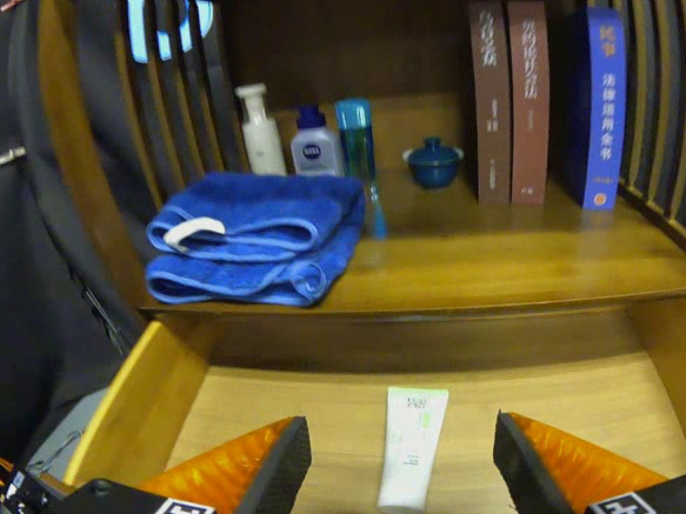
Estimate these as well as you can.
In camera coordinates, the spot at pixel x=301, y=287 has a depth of 28 centimetres.
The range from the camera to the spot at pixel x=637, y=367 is 29 centimetres.
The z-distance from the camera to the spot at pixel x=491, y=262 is 31 centimetres.
